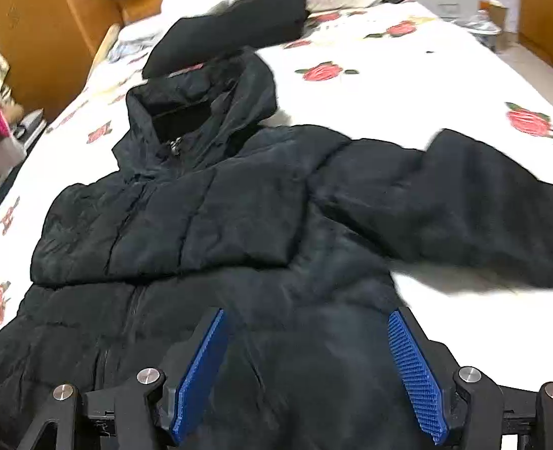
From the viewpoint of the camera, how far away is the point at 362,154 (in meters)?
0.313

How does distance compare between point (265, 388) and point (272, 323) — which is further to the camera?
point (272, 323)

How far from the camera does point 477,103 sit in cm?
41.1

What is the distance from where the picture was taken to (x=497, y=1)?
45.86 inches

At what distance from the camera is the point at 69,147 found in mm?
735

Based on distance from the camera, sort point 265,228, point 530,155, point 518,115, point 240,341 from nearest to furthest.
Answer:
1. point 240,341
2. point 265,228
3. point 530,155
4. point 518,115

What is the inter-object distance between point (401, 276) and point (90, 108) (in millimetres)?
1108

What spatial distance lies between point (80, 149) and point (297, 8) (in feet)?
2.296

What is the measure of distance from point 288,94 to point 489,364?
0.531 m

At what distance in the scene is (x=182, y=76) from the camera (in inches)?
20.47

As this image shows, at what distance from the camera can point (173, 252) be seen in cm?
28.4

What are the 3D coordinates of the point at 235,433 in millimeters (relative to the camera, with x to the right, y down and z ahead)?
(-26, 118, 149)

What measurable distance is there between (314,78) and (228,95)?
0.241 meters

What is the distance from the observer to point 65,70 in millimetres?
1211

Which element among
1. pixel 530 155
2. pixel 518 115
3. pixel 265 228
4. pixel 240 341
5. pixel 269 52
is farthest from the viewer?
pixel 269 52

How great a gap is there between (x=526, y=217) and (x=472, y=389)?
0.762 feet

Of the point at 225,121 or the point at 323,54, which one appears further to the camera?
the point at 323,54

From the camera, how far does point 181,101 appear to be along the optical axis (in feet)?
1.706

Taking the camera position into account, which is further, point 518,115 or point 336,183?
point 518,115

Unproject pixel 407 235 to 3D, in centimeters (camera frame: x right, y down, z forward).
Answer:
(10.3, 0.8, 22.9)

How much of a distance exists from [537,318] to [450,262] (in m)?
0.093

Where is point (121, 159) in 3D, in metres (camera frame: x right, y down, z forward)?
(-0.244, -0.103, 0.439)

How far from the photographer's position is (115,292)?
28.3 cm
